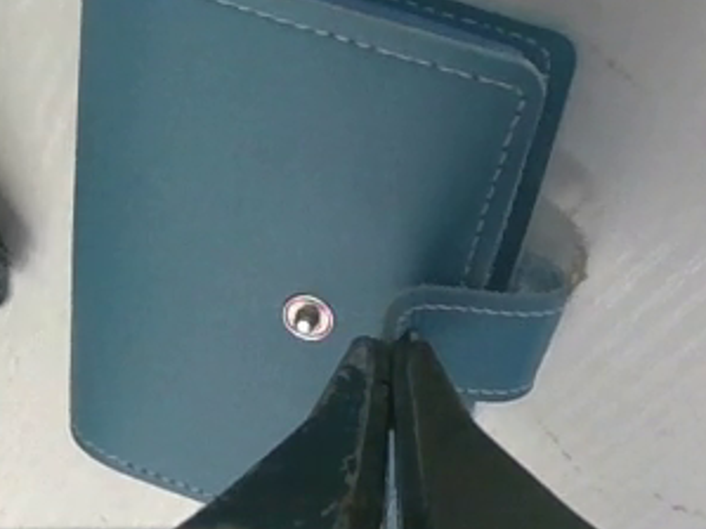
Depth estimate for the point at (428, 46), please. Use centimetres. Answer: about 14.1 centimetres
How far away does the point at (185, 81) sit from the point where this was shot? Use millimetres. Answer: about 155 millimetres
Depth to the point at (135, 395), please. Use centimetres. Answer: about 19.1 centimetres
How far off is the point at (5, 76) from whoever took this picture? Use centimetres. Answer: about 18.9 centimetres
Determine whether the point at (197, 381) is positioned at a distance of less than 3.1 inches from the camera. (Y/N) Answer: N
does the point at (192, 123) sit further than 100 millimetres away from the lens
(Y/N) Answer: Y
